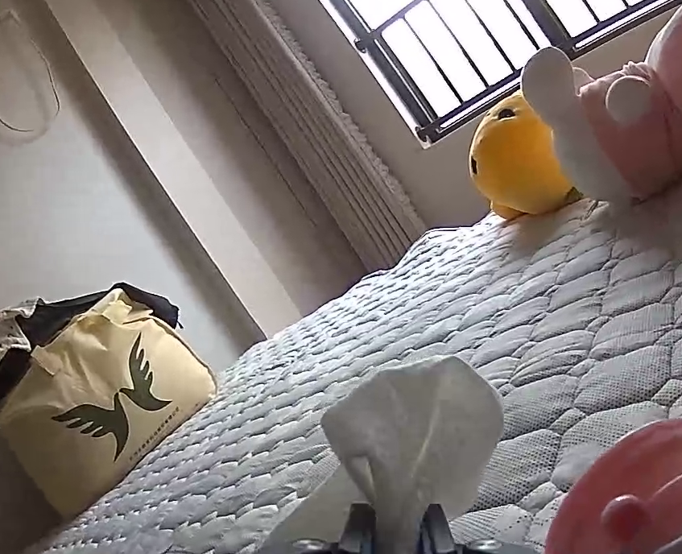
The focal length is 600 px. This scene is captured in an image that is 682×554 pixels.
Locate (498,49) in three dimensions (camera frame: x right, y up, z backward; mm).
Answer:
(589, 911, -2183)

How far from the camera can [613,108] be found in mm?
621

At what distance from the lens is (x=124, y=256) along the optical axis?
1978 mm

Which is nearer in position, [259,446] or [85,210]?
[259,446]

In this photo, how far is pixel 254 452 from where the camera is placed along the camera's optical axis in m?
0.780

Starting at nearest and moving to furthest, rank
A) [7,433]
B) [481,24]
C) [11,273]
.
[7,433], [11,273], [481,24]

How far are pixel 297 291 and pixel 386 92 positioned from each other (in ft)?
2.954

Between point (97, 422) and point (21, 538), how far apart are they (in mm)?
499

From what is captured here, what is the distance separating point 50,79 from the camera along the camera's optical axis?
79.55 inches

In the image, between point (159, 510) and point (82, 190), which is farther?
point (82, 190)

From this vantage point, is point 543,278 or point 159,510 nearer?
point 543,278

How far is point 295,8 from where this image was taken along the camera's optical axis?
2442mm

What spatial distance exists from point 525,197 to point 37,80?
187.3cm

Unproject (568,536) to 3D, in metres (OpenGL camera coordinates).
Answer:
(0.071, -0.080, -0.166)

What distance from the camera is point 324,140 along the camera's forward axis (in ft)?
8.224

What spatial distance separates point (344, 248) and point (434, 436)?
2525 mm

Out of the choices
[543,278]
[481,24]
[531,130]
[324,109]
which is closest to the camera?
[543,278]

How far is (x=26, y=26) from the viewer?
202.5cm

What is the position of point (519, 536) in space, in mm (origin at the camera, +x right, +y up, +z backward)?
(91, -131, -276)

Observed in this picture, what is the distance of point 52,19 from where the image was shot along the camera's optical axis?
6.769ft

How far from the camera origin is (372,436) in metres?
0.132

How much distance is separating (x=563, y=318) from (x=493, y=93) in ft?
6.189

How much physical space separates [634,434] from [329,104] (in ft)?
7.926
